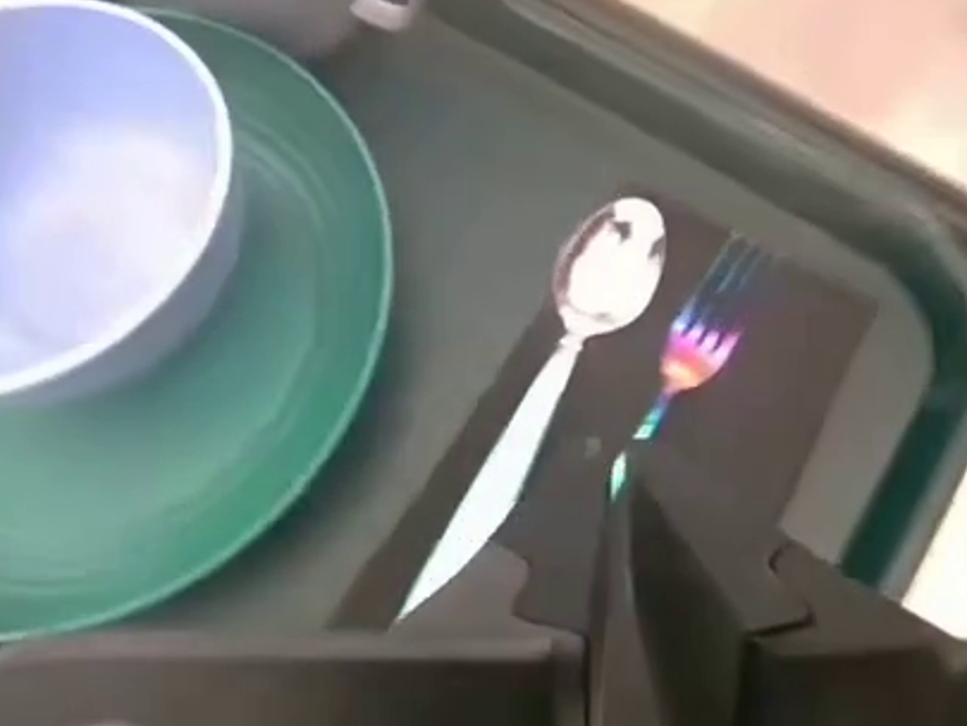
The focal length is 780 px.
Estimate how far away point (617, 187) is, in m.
0.336
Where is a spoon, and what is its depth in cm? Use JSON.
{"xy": [610, 261], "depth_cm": 32.1}
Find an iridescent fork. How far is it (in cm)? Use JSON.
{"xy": [705, 330], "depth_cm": 31.0}
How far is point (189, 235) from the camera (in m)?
0.312
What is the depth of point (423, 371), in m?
0.312
